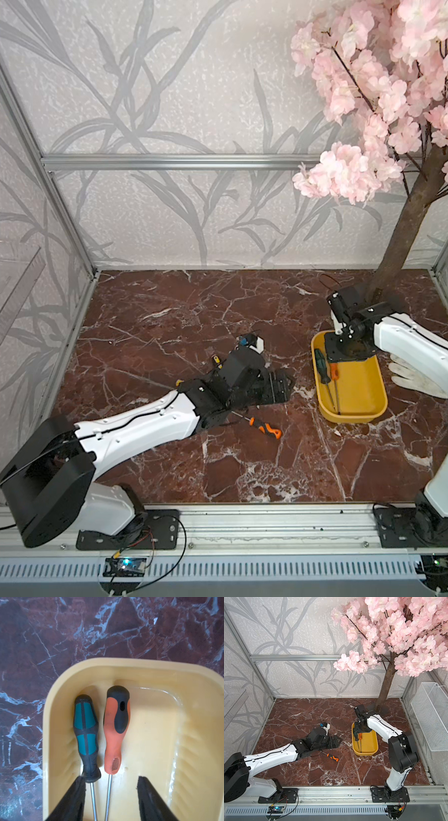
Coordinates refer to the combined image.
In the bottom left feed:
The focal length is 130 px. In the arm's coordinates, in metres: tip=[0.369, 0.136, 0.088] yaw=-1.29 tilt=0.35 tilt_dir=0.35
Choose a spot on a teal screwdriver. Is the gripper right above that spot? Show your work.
Teal screwdriver: pixel (86, 736)
Spot straight below the gripper: (113, 749)
Error right in the picture ~ -0.031 m
Error up in the picture ~ 0.016 m
Picture right, in the arm's axes = (cos(yaw), sin(yaw)) = (cos(-1.29), sin(-1.29)) = (0.277, -0.961)
Picture up, in the arm's axes = (-sin(yaw), cos(yaw)) = (0.961, 0.277)
Move = error right * picture right + error up * picture up = -0.031 * (0.277, -0.961) + 0.016 * (0.961, 0.277) = (0.007, 0.034) m
Goal = tip + move = (0.369, 0.136) + (0.007, 0.034) = (0.376, 0.170) m
Length of the move = sqrt(0.007**2 + 0.034**2) = 0.035 m
Lined up (within 0.02 m)? 0.035 >= 0.02, so no
